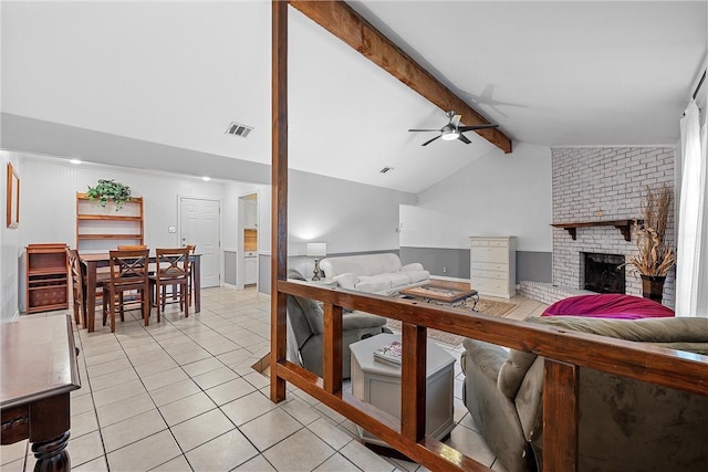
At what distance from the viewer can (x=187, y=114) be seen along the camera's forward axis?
11.3 feet

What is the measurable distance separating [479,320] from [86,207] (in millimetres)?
6733

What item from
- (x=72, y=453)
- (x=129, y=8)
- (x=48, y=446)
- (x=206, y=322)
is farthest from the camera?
(x=206, y=322)

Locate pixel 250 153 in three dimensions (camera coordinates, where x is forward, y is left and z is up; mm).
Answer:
(4406, 1509, 1210)

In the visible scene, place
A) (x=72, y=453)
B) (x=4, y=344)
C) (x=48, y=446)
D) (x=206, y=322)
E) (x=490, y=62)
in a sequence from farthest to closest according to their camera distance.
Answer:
1. (x=206, y=322)
2. (x=490, y=62)
3. (x=72, y=453)
4. (x=4, y=344)
5. (x=48, y=446)

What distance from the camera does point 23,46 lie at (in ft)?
7.85

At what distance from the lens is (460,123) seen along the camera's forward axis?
4.72m

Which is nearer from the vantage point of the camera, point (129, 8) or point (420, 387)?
point (420, 387)

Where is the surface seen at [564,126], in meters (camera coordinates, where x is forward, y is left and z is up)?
(4.50, -3.14, 1.63)

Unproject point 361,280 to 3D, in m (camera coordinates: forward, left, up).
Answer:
(5.45, -0.13, -0.80)

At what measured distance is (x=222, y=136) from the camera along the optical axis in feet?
12.9

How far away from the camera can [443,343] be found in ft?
11.5

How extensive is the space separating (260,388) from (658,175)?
602 centimetres

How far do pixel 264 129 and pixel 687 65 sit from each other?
4.08 metres

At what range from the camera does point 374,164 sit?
5828 mm

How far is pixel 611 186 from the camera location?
16.9 ft

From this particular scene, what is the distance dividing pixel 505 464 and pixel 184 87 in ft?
13.3

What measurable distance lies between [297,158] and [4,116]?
10.3ft

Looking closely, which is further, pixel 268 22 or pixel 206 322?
pixel 206 322

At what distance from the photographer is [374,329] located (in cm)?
289

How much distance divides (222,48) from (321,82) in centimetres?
111

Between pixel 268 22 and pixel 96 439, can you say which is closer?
pixel 96 439

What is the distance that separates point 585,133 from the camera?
462 cm
